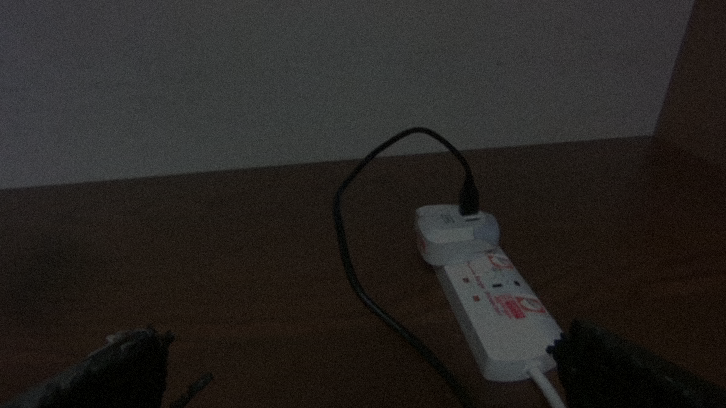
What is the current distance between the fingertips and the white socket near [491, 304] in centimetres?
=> approximately 24.0 cm
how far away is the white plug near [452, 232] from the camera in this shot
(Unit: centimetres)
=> approximately 34.2 cm
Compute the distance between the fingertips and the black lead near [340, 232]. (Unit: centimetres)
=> approximately 35.5 cm
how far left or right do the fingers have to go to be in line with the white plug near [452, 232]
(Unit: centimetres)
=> 8.4 cm to the right
